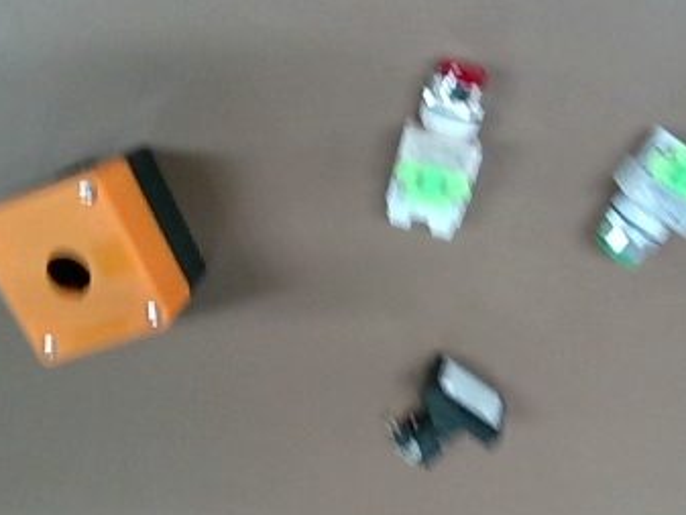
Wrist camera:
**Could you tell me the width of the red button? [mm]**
~39 mm

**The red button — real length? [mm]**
~81 mm

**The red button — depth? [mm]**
~376 mm

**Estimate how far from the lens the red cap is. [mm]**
~369 mm

